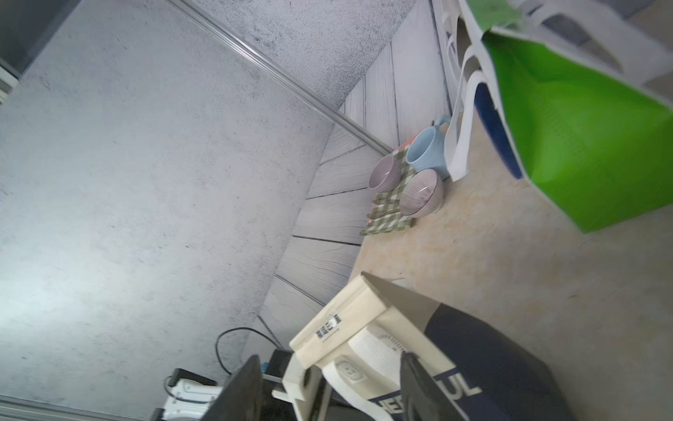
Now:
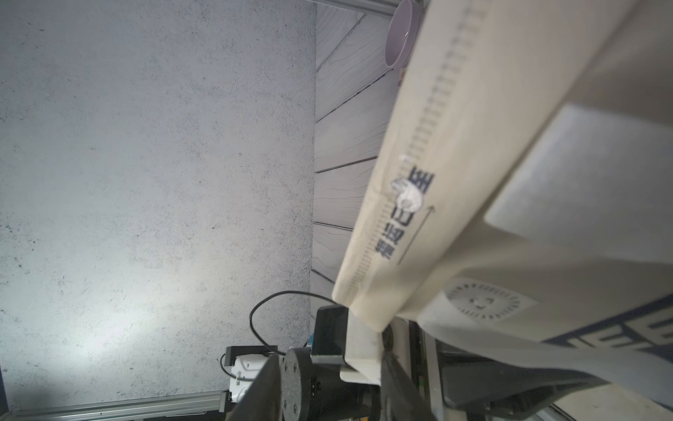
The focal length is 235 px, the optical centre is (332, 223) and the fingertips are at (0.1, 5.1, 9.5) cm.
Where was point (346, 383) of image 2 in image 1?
[274, 400]
